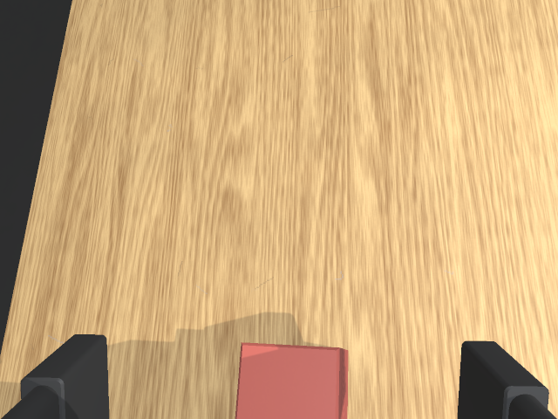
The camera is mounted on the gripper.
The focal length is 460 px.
Along where the gripper points, the separation between its tips and the block is 3 cm.
For a straight-on approach to pixel (471, 310), shift the end effector 7 cm to the right and 0 cm up.
In camera coordinates, pixel (355, 85) has a depth of 22 cm.
Lining the jaws up with pixel (355, 85) requires a translation of 3 cm to the right and 9 cm up.
Ignoring sideways offset, pixel (471, 310) is ahead of the fingertips along the gripper's axis by 5 cm.
The gripper-frame move from the fingertips to pixel (396, 46) is 5 cm to the right, 11 cm up and 11 cm forward.
